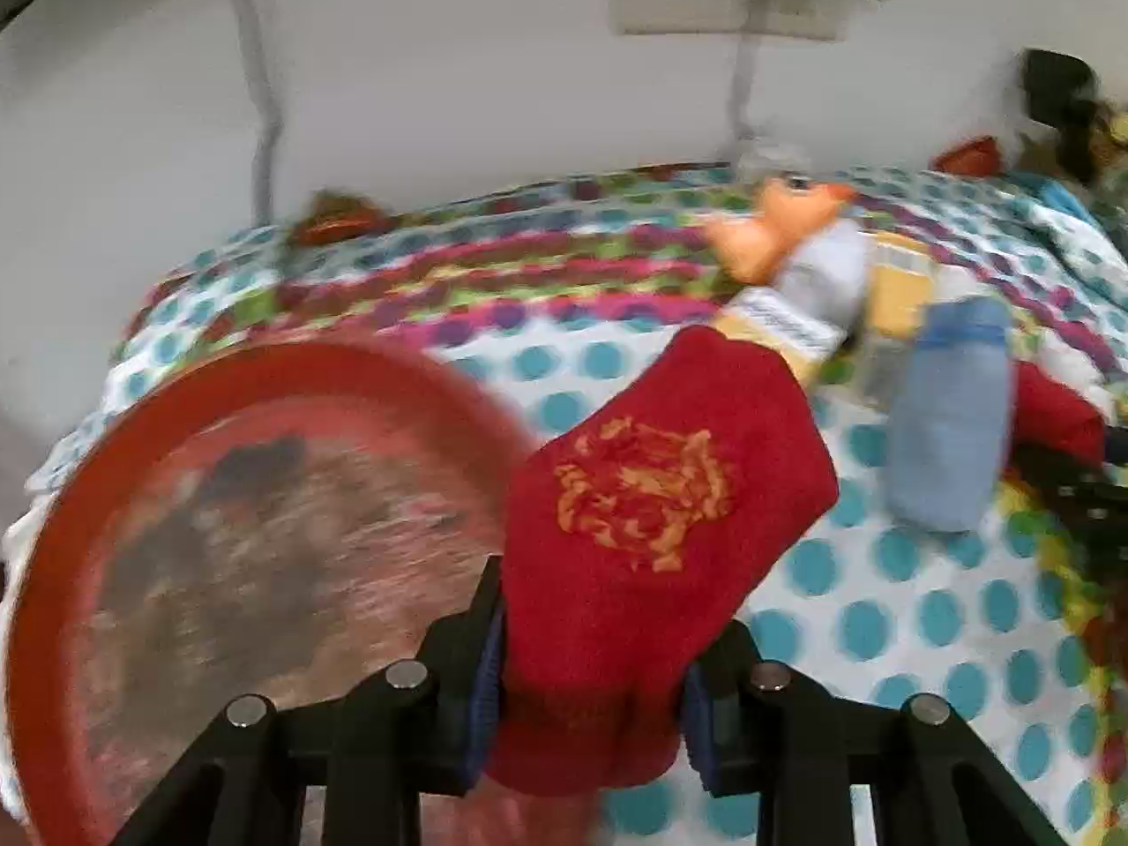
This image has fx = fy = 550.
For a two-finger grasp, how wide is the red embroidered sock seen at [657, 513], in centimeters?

The red embroidered sock seen at [657, 513]: about 4.5 centimeters.

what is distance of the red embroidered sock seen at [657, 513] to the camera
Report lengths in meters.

Close to 0.084 meters.

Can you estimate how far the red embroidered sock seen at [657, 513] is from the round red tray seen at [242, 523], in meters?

About 0.232 meters, straight-line.

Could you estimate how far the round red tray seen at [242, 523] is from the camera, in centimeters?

22.6 centimeters.

